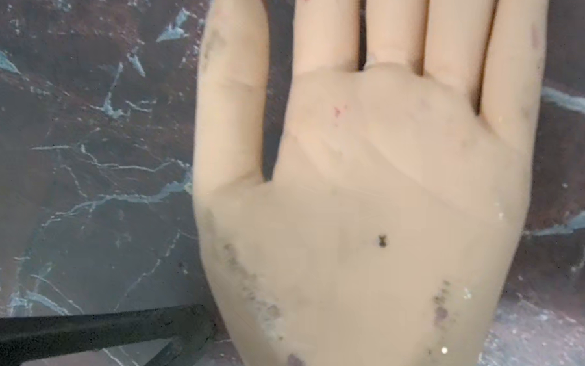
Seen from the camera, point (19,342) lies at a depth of 15.1 cm.
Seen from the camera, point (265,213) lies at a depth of 11.2 cm.
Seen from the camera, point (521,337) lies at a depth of 12.1 cm.
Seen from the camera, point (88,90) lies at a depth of 20.1 cm.
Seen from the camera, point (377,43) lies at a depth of 11.5 cm.
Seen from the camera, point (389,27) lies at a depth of 11.4 cm.
